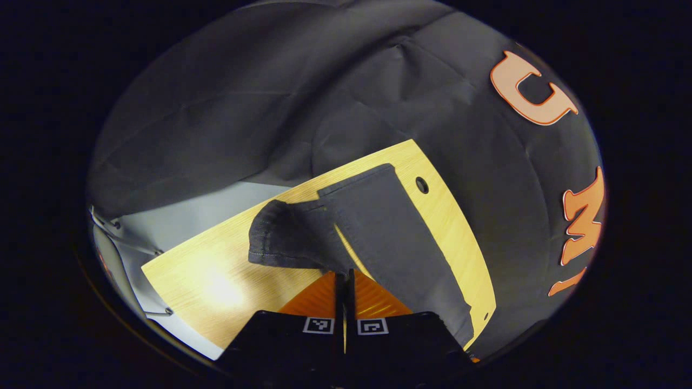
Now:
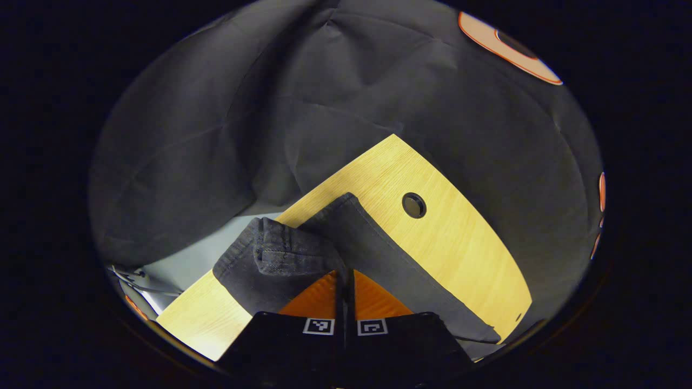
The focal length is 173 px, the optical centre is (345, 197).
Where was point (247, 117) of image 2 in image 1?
[306, 94]
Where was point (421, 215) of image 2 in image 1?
[425, 192]
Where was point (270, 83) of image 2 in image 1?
[335, 75]
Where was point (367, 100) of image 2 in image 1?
[399, 111]
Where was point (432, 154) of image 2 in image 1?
[433, 160]
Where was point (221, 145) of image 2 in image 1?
[275, 109]
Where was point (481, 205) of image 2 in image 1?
[461, 202]
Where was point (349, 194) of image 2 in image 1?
[388, 164]
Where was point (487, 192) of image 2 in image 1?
[467, 193]
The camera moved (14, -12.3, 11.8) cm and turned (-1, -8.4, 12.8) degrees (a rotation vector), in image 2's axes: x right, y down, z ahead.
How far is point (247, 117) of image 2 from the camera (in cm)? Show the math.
Same point in image 1: (306, 94)
Lens distortion: too large to triangulate
Depth ≈ 41.2 cm
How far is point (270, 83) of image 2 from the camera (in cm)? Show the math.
Same point in image 1: (335, 75)
Lens distortion: too large to triangulate
Depth ≈ 36.4 cm
